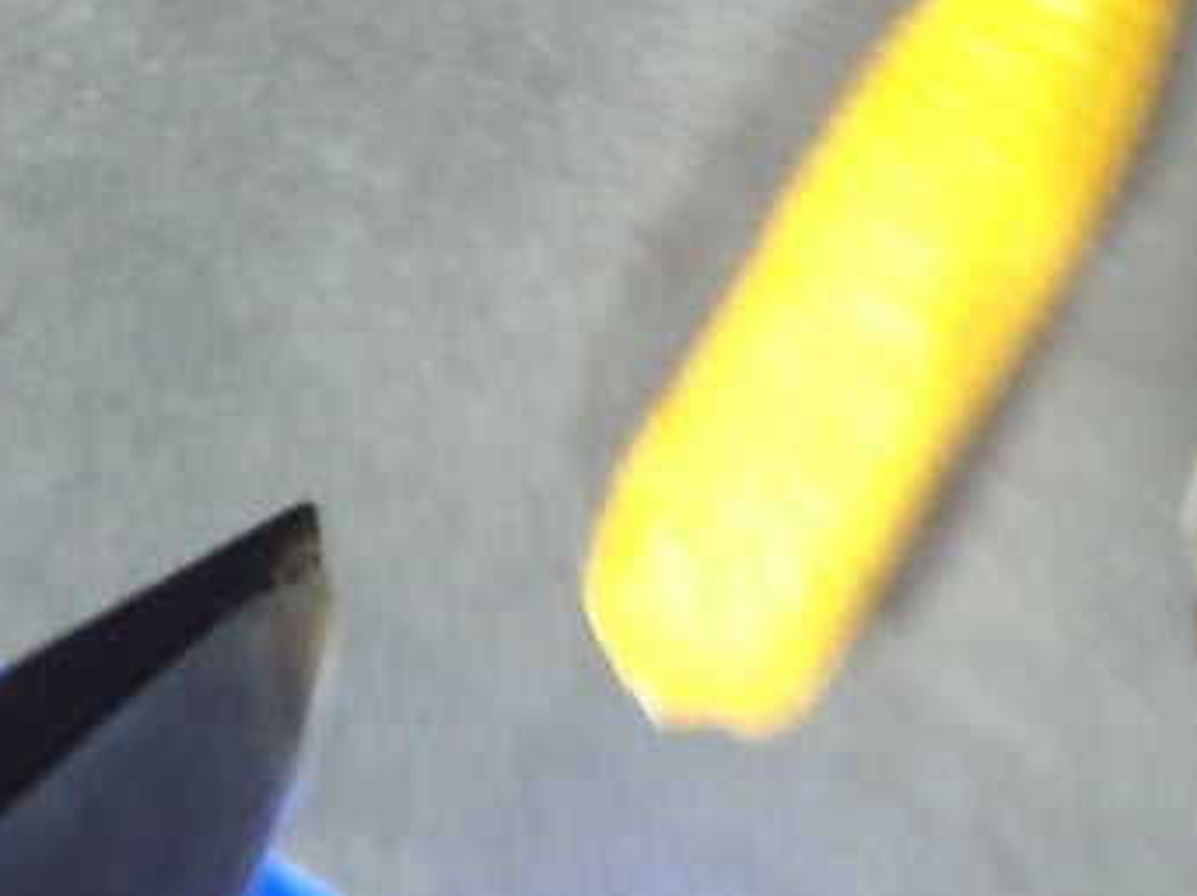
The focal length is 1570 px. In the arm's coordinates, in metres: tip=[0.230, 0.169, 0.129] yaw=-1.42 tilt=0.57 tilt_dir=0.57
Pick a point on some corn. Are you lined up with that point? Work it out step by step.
Corn: pixel (894, 316)
Spot straight below the gripper: (956, 512)
Offset right in the picture ≈ -0.005 m
Offset up in the picture ≈ 0.028 m
Picture right, in the arm's axes = (cos(yaw), sin(yaw)) = (cos(-1.42), sin(-1.42)) = (0.150, -0.989)
Picture up, in the arm's axes = (-sin(yaw), cos(yaw)) = (0.989, 0.150)
Move = offset right × picture right + offset up × picture up = -0.005 × (0.150, -0.989) + 0.028 × (0.989, 0.150) = (0.027, 0.009) m
Target = tip + move = (0.230, 0.169) + (0.027, 0.009) = (0.257, 0.178) m
Distance to move = √(0.027² + 0.009²) = 0.028 m
Lined up (within 0.02 m)? 0.028 ≥ 0.02, so no
